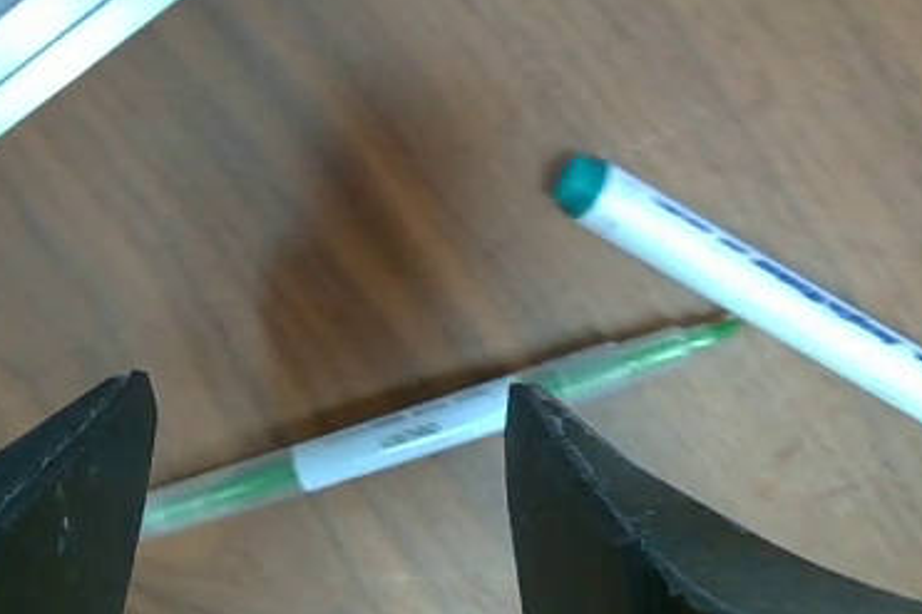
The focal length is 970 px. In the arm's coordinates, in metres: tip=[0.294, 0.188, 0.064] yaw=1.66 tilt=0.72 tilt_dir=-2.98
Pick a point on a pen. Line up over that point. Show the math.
Pen: pixel (607, 200)
Spot straight below the gripper: (352, 333)
Gap right in the image: about 0.050 m
Gap up in the image: about 0.029 m
Image right, in the arm's axes = (cos(yaw), sin(yaw)) = (cos(1.66), sin(1.66)) = (-0.089, 0.996)
Image up, in the arm's axes = (-sin(yaw), cos(yaw)) = (-0.996, -0.089)
Move = gap right * image right + gap up * image up = 0.050 * (-0.089, 0.996) + 0.029 * (-0.996, -0.089) = (-0.033, 0.047) m
Goal = tip + move = (0.294, 0.188) + (-0.033, 0.047) = (0.261, 0.235) m
Distance to move = sqrt((-0.033)^2 + 0.047^2) = 0.057 m
Lined up before the move (within 0.02 m)? 0.057 >= 0.02, so no
